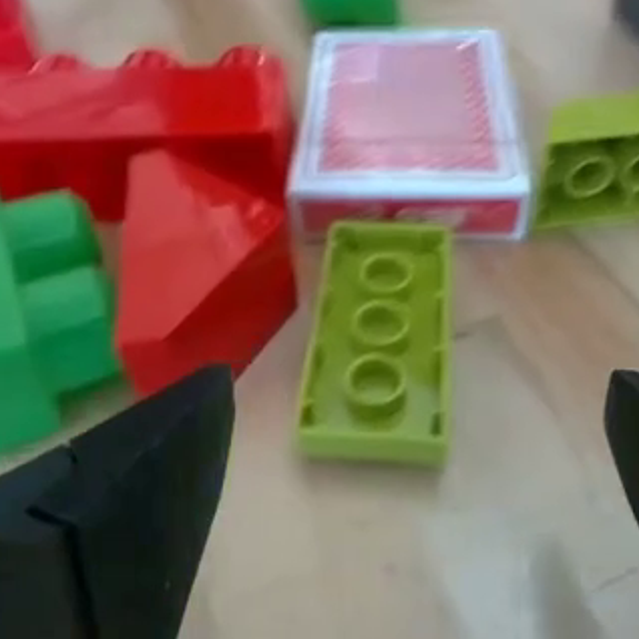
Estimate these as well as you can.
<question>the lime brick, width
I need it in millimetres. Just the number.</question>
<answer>32</answer>
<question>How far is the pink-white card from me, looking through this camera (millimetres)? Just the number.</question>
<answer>197</answer>
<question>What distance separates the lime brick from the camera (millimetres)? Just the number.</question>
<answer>148</answer>
